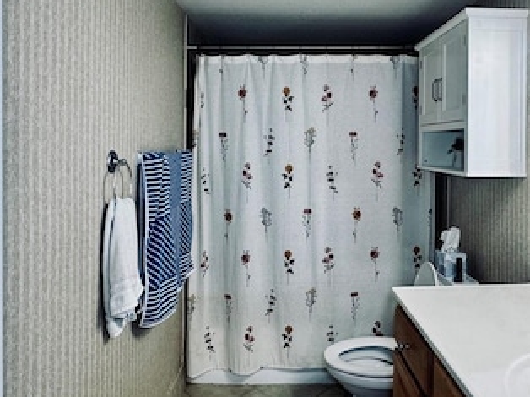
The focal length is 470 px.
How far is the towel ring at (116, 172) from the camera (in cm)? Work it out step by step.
Endpoints: (113, 150), (114, 198)
Actual size ≈ 17.3 cm
Size in the image = √((114 - 113)² + (198 - 150)²) = 48 px
Distance = focal length · actual size / size in the image = 470 · 17.3 / 48 = 169.4 cm
